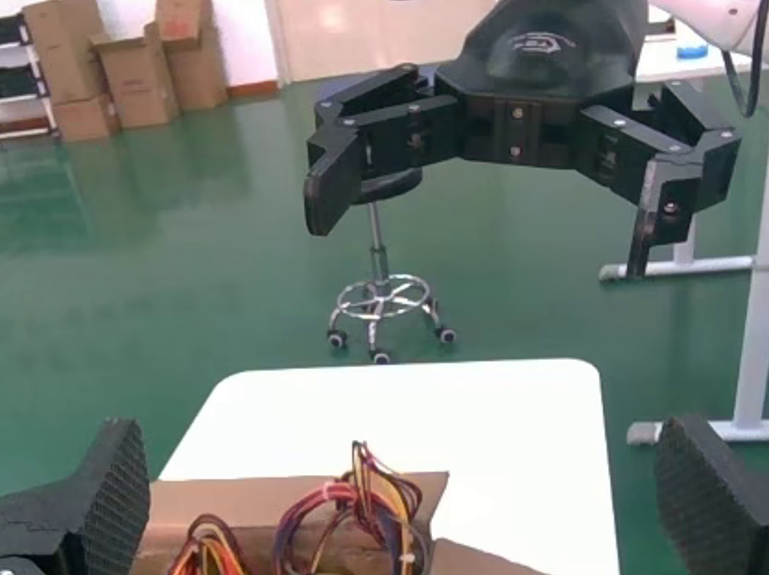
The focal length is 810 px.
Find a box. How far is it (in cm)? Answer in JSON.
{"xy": [131, 56], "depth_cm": 548.4}
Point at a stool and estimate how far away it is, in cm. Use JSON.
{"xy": [388, 295], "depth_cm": 248.4}
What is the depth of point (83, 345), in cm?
303.4
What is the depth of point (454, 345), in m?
2.488
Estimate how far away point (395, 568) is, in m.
0.471
